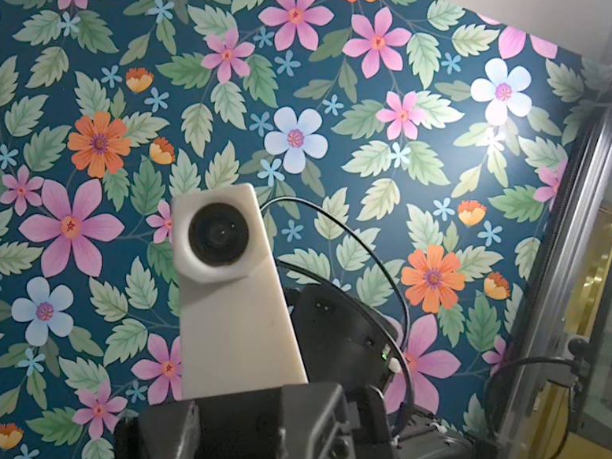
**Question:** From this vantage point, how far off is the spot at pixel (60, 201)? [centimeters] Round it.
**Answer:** 70cm

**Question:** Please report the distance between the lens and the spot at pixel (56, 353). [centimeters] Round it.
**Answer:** 68cm

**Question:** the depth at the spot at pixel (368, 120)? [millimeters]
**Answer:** 782mm

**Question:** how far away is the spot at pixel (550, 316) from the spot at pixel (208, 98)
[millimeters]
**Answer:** 545mm

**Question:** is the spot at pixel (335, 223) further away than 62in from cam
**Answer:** No

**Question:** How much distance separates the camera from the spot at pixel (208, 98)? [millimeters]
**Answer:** 747mm

